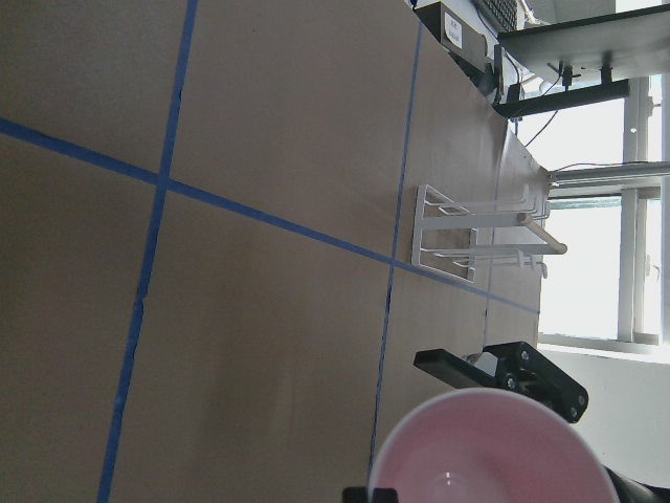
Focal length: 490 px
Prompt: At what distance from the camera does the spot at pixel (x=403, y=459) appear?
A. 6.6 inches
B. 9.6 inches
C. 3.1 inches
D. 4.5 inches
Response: B.

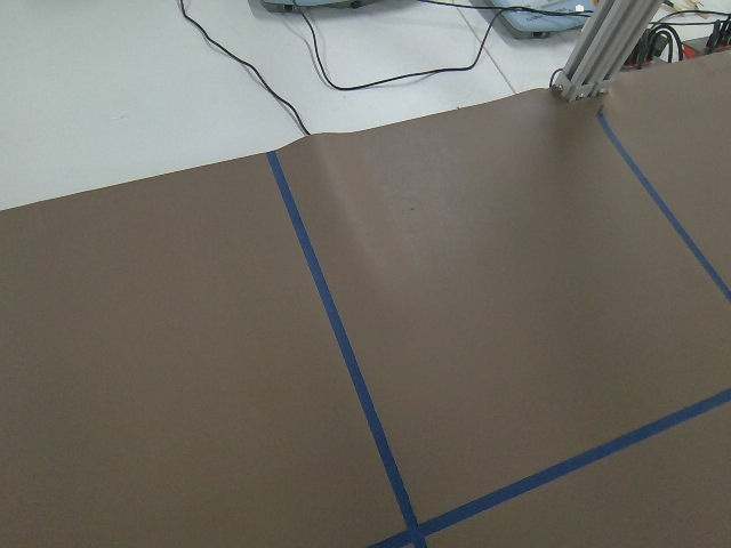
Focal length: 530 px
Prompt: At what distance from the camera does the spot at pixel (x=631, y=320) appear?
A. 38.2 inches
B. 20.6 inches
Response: B.

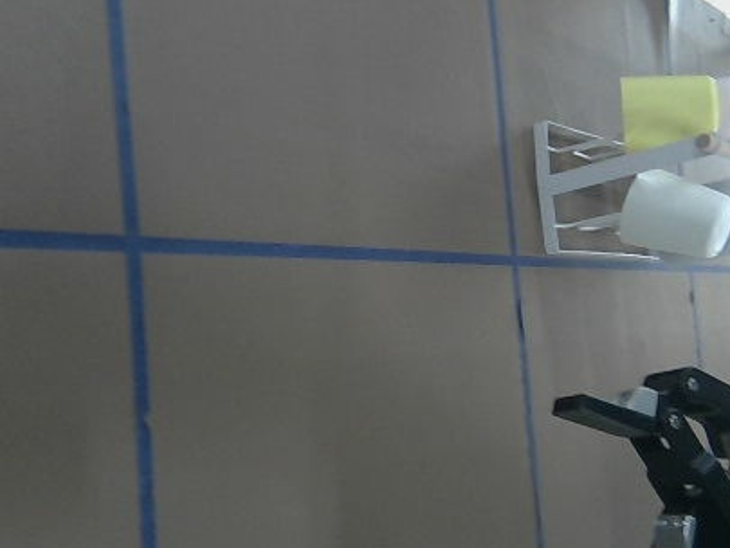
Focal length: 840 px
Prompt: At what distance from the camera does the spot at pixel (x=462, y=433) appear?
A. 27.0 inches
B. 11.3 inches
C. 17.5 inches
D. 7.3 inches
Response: A.

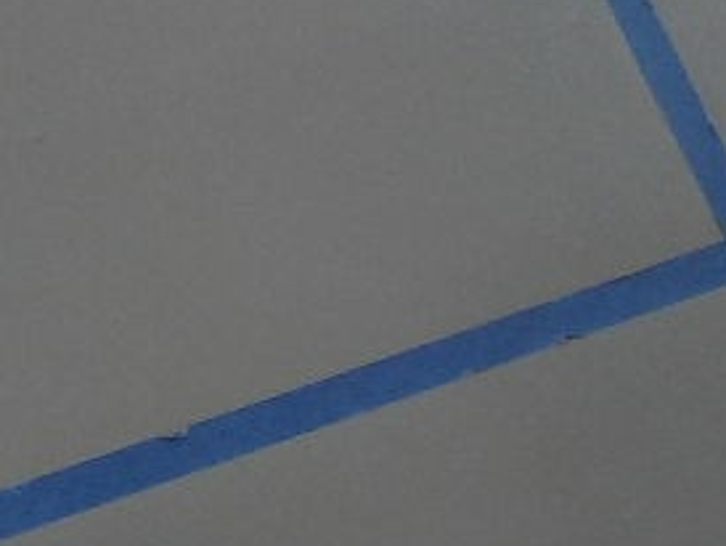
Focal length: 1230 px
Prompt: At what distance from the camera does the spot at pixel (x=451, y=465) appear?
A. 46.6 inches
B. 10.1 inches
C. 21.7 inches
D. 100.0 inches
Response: B.

